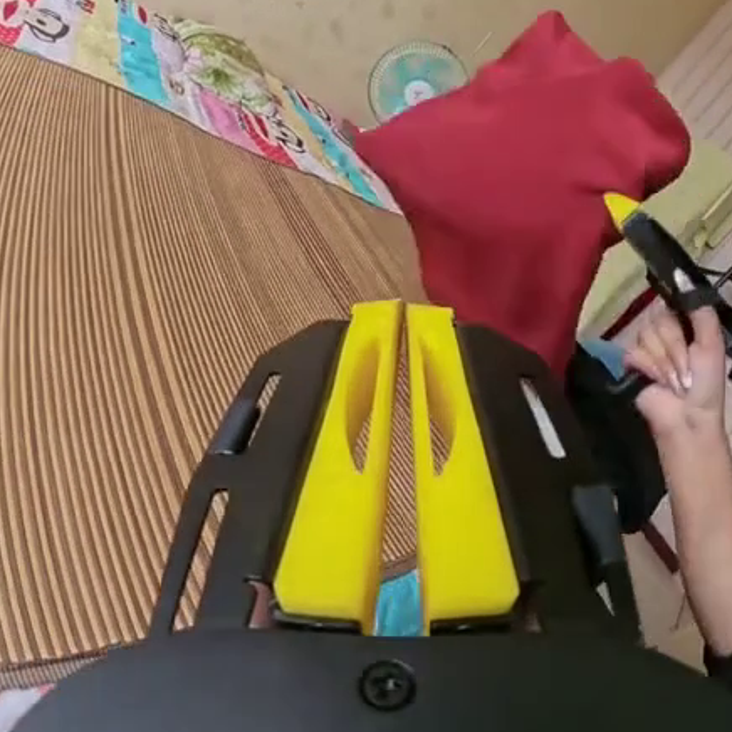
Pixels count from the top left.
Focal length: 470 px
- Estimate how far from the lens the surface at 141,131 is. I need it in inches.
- About 26.1 inches.
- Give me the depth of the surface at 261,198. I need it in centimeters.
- About 81.8 centimeters.
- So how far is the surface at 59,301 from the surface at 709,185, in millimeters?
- About 2688 millimeters.
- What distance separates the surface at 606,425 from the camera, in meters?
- About 0.697 meters.
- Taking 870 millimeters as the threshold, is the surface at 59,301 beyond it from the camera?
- No.
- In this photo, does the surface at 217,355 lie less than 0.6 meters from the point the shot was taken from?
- Yes.
